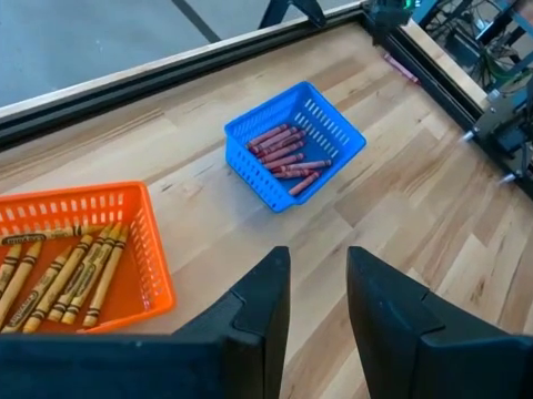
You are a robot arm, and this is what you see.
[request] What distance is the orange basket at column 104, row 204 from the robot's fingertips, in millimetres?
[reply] 255 mm
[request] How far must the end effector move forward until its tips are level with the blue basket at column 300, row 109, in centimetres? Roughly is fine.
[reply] 39 cm
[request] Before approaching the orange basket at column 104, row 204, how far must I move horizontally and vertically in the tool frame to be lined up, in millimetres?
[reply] left: 166 mm and down: 50 mm
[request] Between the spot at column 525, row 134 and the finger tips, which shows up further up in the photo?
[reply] the spot at column 525, row 134
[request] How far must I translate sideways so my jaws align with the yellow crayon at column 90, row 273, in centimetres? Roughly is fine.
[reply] left: 17 cm
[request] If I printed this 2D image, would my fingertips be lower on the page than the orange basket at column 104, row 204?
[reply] yes
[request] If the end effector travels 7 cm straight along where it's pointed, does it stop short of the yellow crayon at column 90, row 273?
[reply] yes
